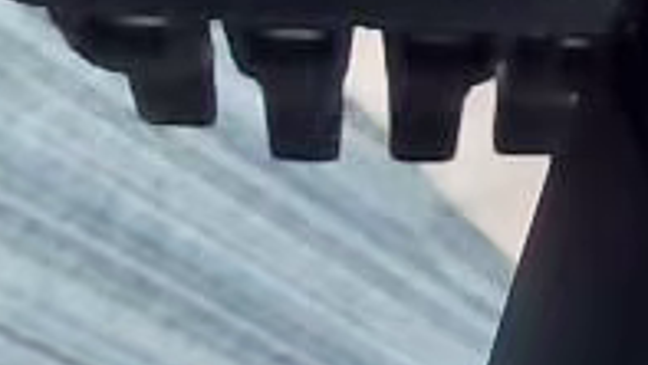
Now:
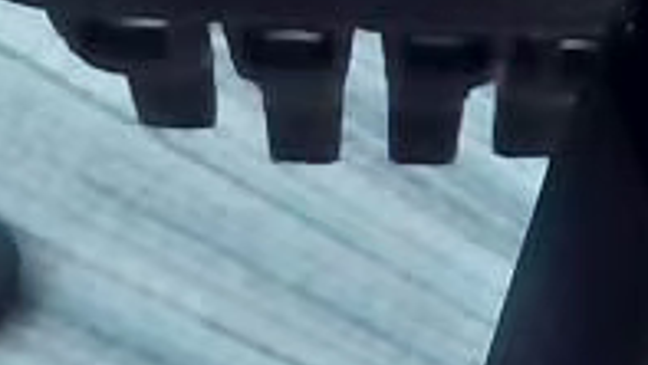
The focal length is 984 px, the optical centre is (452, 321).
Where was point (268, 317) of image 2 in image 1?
out of view
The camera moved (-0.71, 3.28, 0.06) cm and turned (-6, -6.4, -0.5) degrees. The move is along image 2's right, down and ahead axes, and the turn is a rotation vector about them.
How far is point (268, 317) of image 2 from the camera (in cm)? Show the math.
Same point in image 1: out of view, so can't triangulate
Depth by eye ≈ 45.6 cm
